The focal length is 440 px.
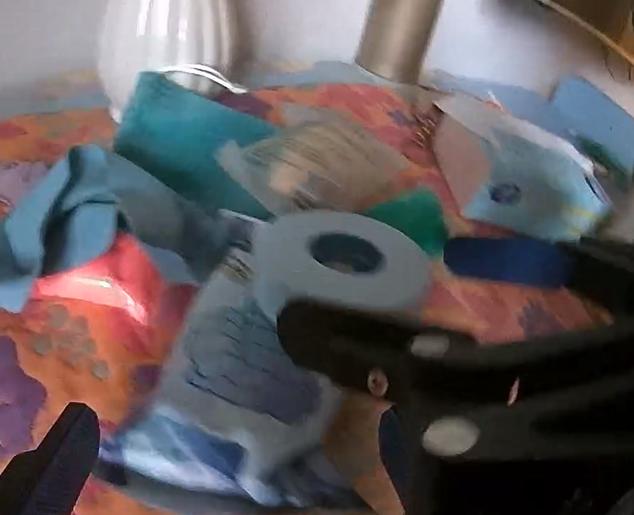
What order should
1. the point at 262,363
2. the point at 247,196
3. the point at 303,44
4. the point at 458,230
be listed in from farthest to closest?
the point at 303,44 → the point at 458,230 → the point at 247,196 → the point at 262,363

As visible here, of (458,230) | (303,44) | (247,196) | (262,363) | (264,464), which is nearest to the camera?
(264,464)

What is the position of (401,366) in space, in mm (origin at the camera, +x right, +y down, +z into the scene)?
(16, 19, 76)

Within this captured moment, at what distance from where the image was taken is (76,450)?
8.2 cm

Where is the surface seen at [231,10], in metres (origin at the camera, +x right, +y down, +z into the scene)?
(-0.045, -0.151, 0.232)

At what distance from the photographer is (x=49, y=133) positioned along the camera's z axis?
230 mm

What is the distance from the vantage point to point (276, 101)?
0.317m

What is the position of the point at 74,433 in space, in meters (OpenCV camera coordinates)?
(-0.054, 0.040, 0.082)

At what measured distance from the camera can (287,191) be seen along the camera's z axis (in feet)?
0.626

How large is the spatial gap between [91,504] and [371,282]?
0.390ft

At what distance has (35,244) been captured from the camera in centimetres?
13.3

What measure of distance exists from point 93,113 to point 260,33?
18.7cm

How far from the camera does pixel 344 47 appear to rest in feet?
1.400

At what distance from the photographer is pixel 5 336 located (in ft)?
0.457

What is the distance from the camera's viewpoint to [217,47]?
23.0cm

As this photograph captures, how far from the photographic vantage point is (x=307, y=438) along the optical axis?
0.116m

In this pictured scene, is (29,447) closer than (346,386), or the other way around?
(346,386)

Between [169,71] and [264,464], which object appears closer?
[264,464]

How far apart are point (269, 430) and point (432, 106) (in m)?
0.284

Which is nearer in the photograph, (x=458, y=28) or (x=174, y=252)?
(x=174, y=252)

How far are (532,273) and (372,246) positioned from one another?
6.3cm

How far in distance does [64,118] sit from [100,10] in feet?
0.360

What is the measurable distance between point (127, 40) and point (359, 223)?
162 millimetres
